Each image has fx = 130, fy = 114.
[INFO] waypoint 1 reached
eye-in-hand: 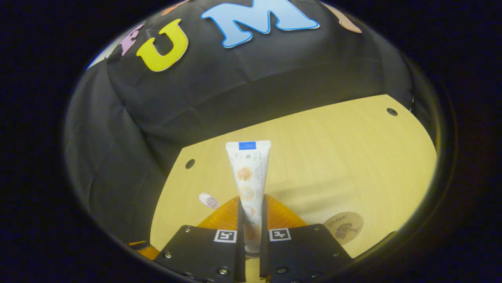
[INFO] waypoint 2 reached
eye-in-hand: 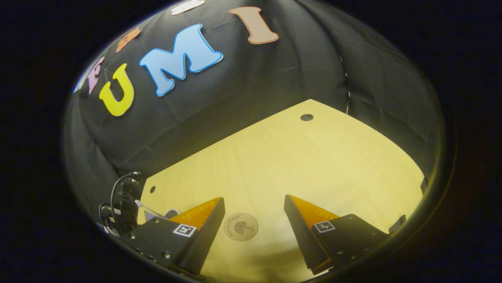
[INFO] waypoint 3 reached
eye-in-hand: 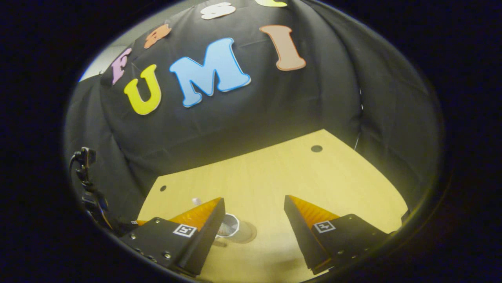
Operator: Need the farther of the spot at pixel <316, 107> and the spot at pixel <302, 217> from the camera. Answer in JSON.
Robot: {"estimate": "spot at pixel <316, 107>"}
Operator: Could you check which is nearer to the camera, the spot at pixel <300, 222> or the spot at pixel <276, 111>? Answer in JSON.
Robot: {"estimate": "spot at pixel <300, 222>"}
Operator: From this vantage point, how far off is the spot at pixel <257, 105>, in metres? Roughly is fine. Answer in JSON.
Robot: {"estimate_m": 0.55}
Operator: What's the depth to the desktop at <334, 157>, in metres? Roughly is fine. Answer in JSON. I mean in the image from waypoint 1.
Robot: {"estimate_m": 0.27}
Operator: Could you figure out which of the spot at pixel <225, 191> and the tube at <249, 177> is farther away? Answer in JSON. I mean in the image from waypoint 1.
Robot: {"estimate": "spot at pixel <225, 191>"}
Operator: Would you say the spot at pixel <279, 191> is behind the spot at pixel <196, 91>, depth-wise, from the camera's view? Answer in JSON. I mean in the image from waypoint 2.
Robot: {"estimate": false}
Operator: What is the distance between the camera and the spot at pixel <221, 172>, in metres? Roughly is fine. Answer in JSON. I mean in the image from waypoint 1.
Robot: {"estimate_m": 0.38}
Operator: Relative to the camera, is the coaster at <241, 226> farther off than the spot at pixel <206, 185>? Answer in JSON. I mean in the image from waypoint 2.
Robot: {"estimate": false}
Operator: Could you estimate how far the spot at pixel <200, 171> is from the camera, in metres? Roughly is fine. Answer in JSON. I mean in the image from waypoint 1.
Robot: {"estimate_m": 0.43}
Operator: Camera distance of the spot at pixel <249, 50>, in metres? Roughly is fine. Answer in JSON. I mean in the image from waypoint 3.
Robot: {"estimate_m": 0.42}
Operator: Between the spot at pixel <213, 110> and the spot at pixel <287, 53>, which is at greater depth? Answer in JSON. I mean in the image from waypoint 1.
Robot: {"estimate": "spot at pixel <213, 110>"}
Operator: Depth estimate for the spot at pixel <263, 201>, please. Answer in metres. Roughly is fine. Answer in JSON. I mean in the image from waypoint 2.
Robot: {"estimate_m": 0.27}
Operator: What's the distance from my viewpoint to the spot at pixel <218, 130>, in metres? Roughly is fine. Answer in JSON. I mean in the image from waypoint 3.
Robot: {"estimate_m": 0.61}
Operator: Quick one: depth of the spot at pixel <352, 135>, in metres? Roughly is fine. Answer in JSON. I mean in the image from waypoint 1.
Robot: {"estimate_m": 0.28}
